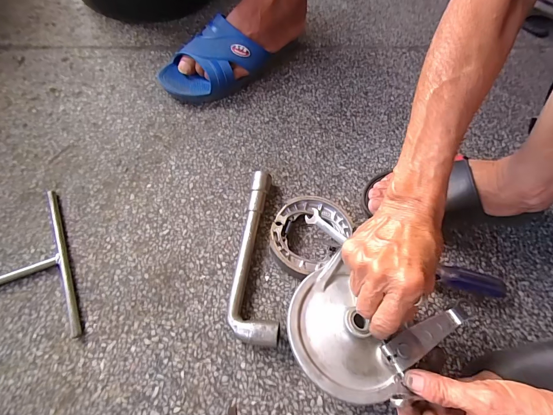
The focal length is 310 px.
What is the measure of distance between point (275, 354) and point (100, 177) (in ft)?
1.056

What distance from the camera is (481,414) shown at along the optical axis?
0.230 metres

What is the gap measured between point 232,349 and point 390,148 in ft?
1.190

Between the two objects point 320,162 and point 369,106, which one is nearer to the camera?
point 320,162

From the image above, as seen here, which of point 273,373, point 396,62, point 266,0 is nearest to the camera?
point 273,373

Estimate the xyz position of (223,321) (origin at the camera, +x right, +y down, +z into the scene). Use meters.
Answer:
(-0.059, 0.128, 0.353)

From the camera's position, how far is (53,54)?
0.528 meters

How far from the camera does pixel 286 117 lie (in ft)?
1.637

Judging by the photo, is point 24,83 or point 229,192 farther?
point 24,83

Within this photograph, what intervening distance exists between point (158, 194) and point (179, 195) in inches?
1.10

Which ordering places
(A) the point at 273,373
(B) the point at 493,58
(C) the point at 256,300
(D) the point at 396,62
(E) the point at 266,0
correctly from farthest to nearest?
(D) the point at 396,62 → (E) the point at 266,0 → (C) the point at 256,300 → (A) the point at 273,373 → (B) the point at 493,58

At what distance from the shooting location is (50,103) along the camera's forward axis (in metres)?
0.481

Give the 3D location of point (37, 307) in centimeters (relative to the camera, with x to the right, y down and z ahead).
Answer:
(-26.7, 11.1, 35.1)

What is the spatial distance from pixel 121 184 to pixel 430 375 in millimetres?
413

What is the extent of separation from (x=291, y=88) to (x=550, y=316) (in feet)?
1.568

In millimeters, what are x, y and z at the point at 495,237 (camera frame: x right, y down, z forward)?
(301, 41, 431)

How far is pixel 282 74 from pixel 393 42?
0.246 metres

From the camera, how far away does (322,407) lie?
0.322 m

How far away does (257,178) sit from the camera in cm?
41.4

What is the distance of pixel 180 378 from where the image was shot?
32.6 cm

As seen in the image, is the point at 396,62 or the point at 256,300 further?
the point at 396,62

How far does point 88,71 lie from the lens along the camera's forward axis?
20.30 inches

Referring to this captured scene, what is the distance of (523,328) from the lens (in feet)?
1.238
